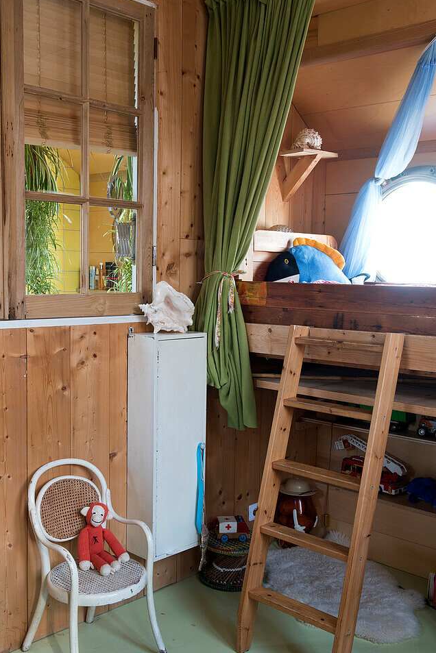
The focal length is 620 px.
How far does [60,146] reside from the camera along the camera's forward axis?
2413mm

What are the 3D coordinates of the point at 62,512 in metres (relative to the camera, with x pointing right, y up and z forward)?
(-0.61, -0.73, 2.40)

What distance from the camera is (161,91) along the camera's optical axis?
2.73 m

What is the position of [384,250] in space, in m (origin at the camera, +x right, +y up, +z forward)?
(0.97, 0.44, 3.66)

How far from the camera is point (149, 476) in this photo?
254 cm

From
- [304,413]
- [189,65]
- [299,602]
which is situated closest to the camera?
[299,602]

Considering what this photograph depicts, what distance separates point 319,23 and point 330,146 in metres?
0.77

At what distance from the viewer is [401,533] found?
3.13 meters

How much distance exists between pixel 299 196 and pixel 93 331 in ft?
5.70

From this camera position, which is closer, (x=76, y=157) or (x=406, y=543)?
(x=76, y=157)

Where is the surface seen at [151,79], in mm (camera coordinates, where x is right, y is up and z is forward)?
(-283, 1055, 2670)

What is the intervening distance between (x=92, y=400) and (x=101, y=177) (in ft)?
3.00

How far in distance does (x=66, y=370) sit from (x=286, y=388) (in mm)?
871

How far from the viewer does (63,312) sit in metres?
2.43

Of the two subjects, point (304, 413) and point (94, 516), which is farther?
point (304, 413)

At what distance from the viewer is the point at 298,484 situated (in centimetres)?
327

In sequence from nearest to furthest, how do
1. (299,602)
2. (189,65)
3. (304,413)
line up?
(299,602) < (189,65) < (304,413)

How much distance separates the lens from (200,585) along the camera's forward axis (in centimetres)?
289

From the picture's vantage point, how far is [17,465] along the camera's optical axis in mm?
2306

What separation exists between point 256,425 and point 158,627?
940mm

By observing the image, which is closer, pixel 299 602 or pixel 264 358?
pixel 299 602

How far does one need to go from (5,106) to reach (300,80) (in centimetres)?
174

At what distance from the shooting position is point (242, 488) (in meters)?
3.28
